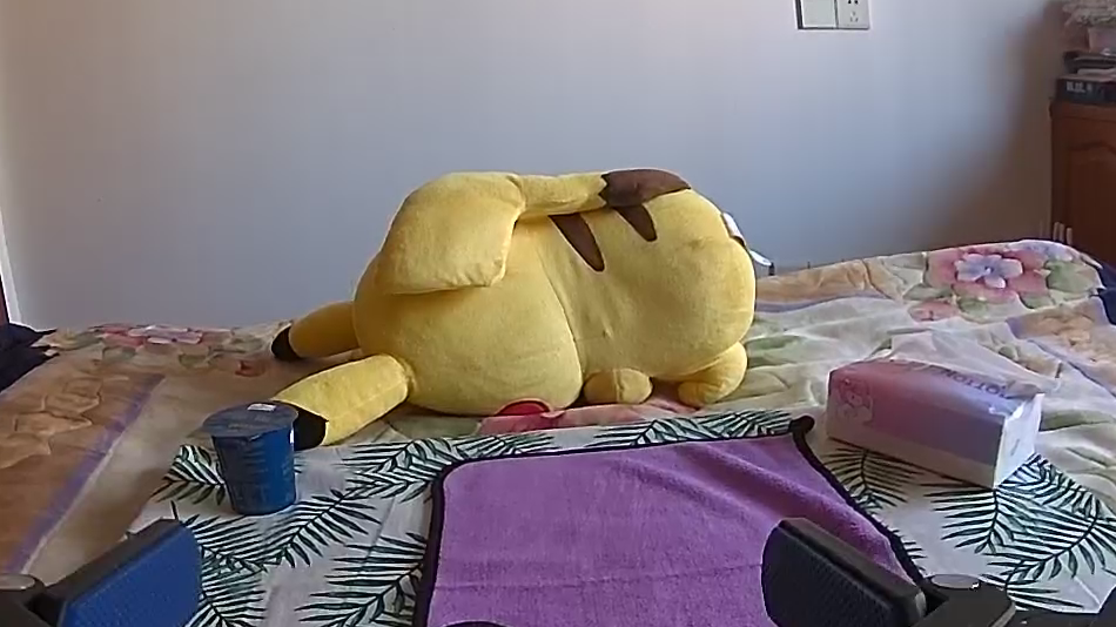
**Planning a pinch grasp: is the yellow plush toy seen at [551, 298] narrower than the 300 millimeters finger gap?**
yes

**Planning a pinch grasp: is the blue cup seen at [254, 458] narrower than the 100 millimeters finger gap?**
yes

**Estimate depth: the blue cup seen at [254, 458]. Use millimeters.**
~592 millimeters

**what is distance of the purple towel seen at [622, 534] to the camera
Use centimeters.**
~53.9 centimeters

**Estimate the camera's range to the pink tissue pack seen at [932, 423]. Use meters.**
~0.574 meters

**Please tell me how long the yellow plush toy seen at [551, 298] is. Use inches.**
~15.2 inches

